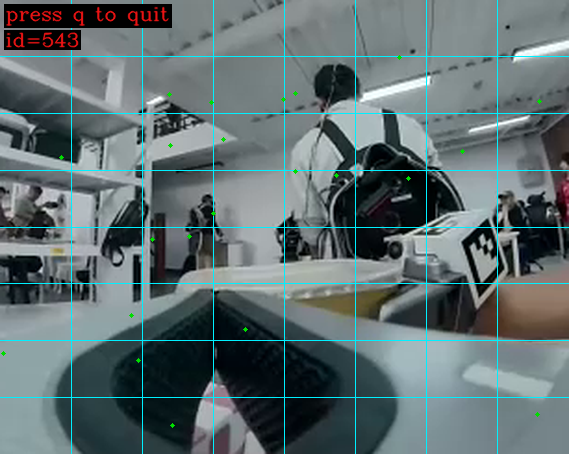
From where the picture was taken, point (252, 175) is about 5.1 metres away.
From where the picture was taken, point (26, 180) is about 1.2 metres away.
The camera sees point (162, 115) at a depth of 4.7 metres.
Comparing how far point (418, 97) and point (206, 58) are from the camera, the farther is point (418, 97).
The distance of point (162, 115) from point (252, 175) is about 2.1 metres.
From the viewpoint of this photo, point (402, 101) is 4.0 metres away.
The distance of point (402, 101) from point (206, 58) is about 3.2 metres.
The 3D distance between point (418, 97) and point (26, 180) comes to 4.8 metres.
